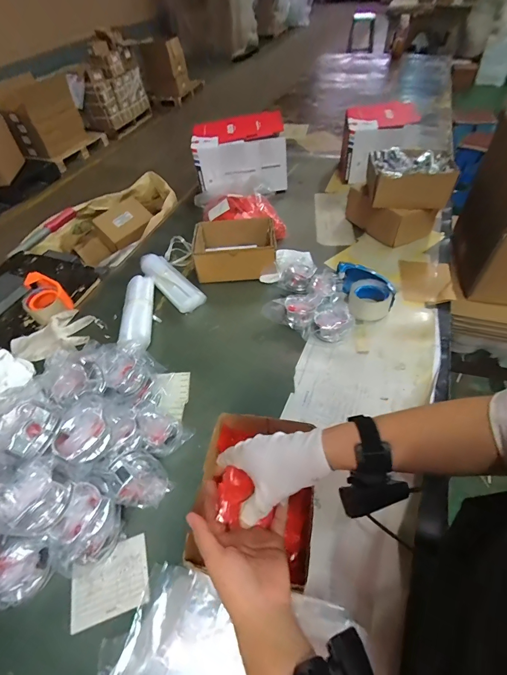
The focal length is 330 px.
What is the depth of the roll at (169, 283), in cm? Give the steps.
Opposite edges: (144, 255), (197, 308)
Physical size ~ 18.7 cm
Size in the image = sqrt((197 - 144)**2 + (308 - 255)**2) = 75 px
Distance from the camera = focal length * physical size / size in the image = 330 * 18.7 / 75 = 82.3 cm
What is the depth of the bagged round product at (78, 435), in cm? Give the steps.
Opposite edges: (82, 401), (82, 463)
Physical size ~ 9.1 cm
Size in the image = 463 - 401 = 62 px
Distance from the camera = focal length * physical size / size in the image = 330 * 9.1 / 62 = 48.4 cm
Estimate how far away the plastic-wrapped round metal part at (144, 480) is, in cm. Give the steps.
Opposite edges: (109, 471), (165, 471)
Physical size ~ 8.6 cm
Size in the image = 165 - 109 = 56 px
Distance from the camera = focal length * physical size / size in the image = 330 * 8.6 / 56 = 50.7 cm
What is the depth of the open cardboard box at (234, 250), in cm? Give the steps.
Opposite edges: (192, 249), (276, 249)
Physical size ~ 21.7 cm
Size in the image = 276 - 192 = 84 px
Distance from the camera = focal length * physical size / size in the image = 330 * 21.7 / 84 = 85.2 cm
